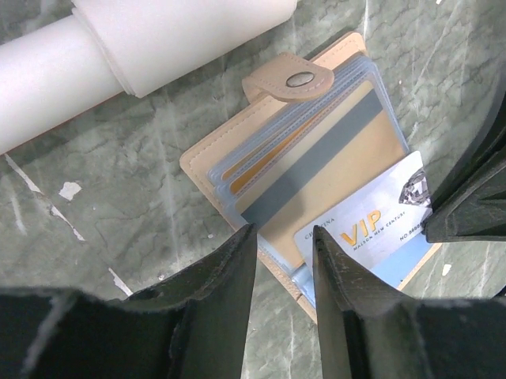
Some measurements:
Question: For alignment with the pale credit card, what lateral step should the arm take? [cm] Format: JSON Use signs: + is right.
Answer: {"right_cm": 4.7}

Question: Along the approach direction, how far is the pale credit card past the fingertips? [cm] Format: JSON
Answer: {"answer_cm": 2.6}

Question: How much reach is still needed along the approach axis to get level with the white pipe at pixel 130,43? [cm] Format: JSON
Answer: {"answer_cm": 1.6}

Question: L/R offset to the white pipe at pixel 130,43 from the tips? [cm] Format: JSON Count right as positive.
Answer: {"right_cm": -4.4}

